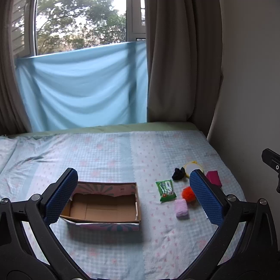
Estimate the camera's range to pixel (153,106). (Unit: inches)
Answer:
39.0
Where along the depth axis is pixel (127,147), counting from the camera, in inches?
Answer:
32.0
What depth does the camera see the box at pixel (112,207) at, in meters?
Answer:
0.518
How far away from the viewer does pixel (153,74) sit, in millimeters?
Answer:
825
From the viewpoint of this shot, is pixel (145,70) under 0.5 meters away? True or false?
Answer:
False.
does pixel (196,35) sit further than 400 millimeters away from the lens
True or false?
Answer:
True.
